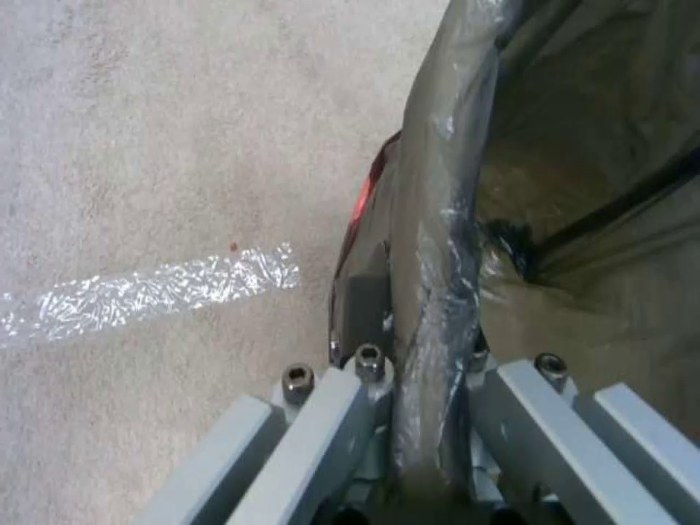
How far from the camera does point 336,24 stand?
57.1 cm

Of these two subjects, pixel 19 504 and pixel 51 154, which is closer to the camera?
pixel 19 504

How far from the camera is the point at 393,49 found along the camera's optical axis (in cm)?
59.4

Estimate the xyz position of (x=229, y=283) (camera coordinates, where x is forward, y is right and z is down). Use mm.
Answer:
(407, -135, 15)

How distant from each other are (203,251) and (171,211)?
0.051 metres

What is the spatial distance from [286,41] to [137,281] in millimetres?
332

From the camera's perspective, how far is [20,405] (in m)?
0.320

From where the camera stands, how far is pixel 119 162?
0.408 metres

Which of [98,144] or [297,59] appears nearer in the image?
[98,144]

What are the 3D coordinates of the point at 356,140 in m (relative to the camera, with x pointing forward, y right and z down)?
(0.522, 0.011, -0.137)

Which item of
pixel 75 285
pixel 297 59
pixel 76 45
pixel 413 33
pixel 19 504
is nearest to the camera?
pixel 19 504

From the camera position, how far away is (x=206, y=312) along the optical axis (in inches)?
15.39

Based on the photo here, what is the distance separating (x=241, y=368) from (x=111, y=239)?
17.4 centimetres

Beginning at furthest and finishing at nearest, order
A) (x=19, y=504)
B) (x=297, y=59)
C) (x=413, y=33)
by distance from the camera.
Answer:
(x=413, y=33), (x=297, y=59), (x=19, y=504)

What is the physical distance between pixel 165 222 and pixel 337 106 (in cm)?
26.8

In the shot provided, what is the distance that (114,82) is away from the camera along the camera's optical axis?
0.432 metres

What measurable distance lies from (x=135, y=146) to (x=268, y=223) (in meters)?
0.168

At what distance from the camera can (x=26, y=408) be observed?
321mm

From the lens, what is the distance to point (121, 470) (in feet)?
1.076

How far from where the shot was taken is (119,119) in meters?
0.422

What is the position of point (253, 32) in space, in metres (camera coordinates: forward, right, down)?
(0.517, -0.138, -0.254)

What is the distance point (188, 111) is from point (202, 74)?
0.049m

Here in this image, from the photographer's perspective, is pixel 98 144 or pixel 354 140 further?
pixel 354 140
